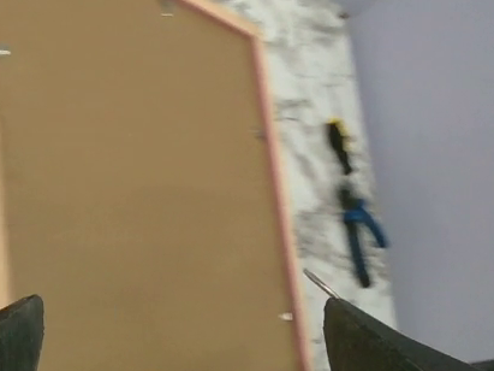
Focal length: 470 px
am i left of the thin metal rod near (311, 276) Yes
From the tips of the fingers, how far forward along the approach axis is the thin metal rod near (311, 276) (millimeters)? Estimated 256 mm.
